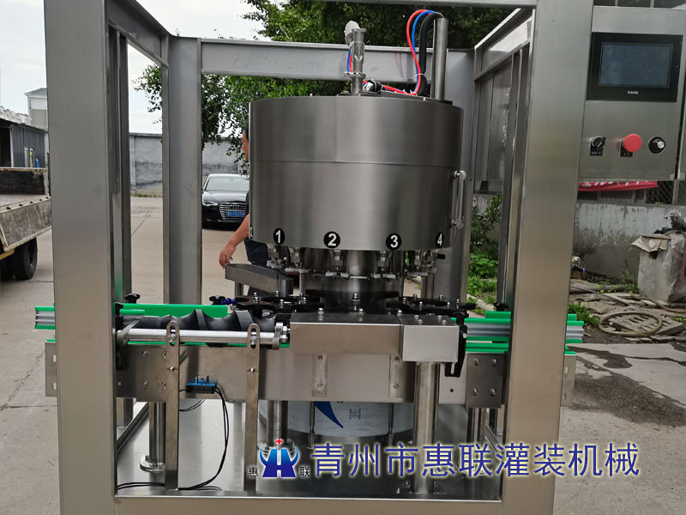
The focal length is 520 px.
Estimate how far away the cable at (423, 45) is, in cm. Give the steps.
Endpoints: (431, 13), (428, 95)
Physical size ≈ 23.6 cm
Size in the image = sqrt((431 - 428)^2 + (95 - 13)^2) = 82 px
Distance from the camera = focal length * physical size / size in the image = 520 * 23.6 / 82 = 149.7 cm
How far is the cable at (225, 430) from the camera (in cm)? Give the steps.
Endpoints: (215, 385), (131, 488)
Physical size ≈ 31.6 cm
Size in the image = sqrt((215 - 131)^2 + (488 - 385)^2) = 133 px
Distance from the camera = focal length * physical size / size in the image = 520 * 31.6 / 133 = 123.5 cm
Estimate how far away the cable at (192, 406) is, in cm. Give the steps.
Endpoints: (179, 411), (205, 401)
Physical size ≈ 6.9 cm
Size in the image = sqrt((205 - 179)^2 + (411 - 401)^2) = 28 px
Distance from the camera = focal length * physical size / size in the image = 520 * 6.9 / 28 = 128.1 cm
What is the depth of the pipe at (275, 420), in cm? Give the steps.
Endpoints: (277, 401), (276, 445)
Physical size ≈ 12.3 cm
Size in the image = sqrt((277 - 276)^2 + (445 - 401)^2) = 44 px
Distance from the camera = focal length * physical size / size in the image = 520 * 12.3 / 44 = 145.4 cm
